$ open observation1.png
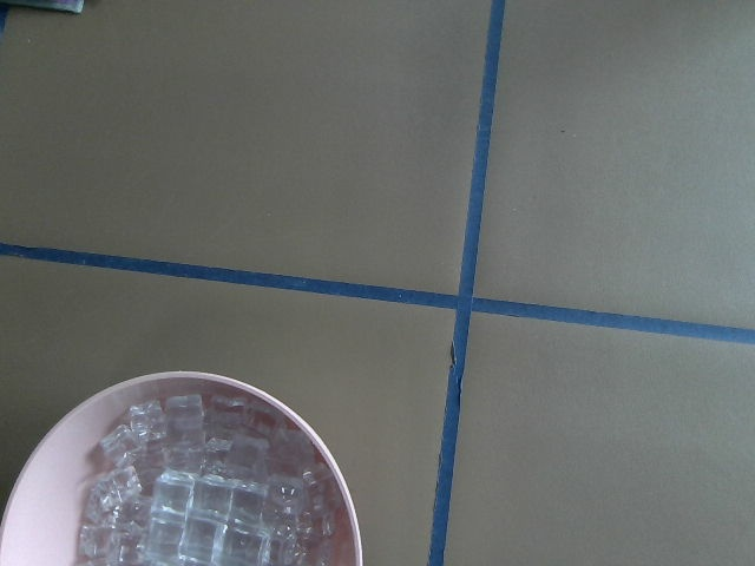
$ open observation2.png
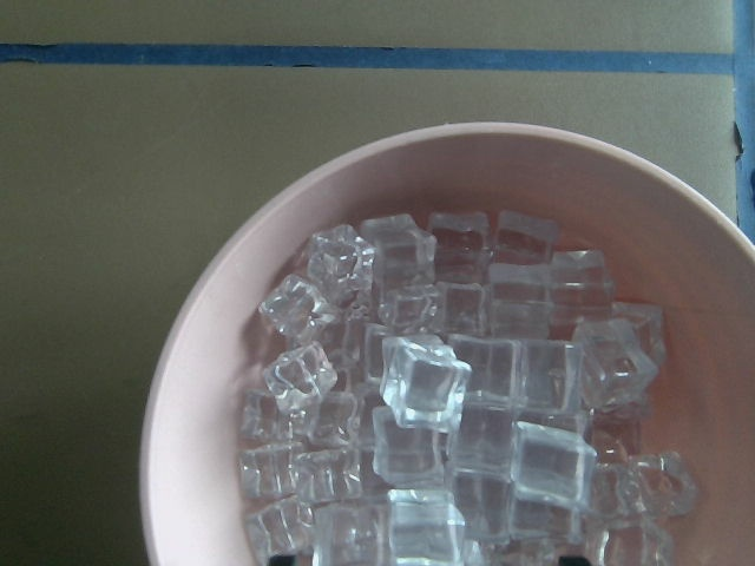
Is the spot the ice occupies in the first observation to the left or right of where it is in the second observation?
Left.

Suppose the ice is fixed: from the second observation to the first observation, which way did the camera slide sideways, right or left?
Right.

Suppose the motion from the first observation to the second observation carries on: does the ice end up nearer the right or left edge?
Right.

